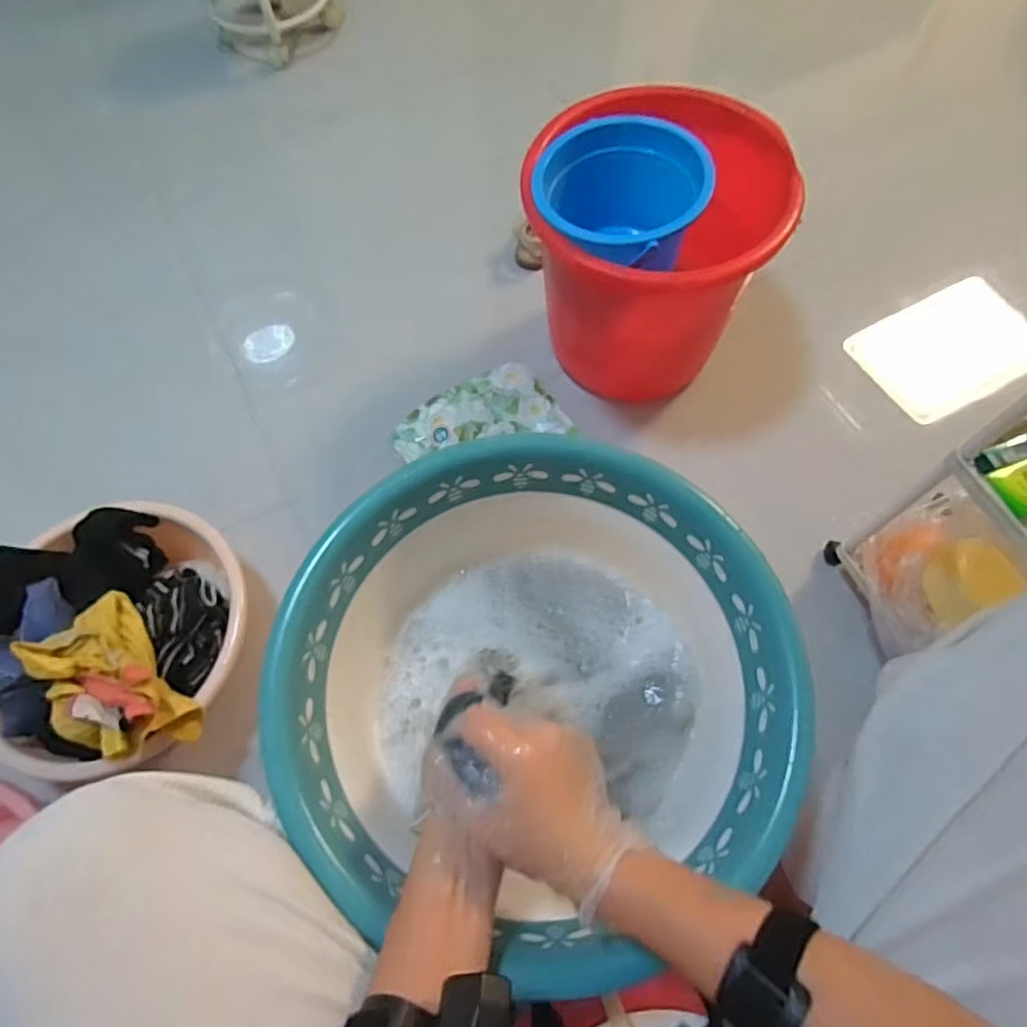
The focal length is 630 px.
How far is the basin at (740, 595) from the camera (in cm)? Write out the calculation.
Opposite edges: (535, 434), (535, 996)
Physical size ~ 44.1 cm
Size in the image = 996 - 434 = 562 px
Distance = focal length * physical size / size in the image = 630 * 44.1 / 562 = 49.4 cm
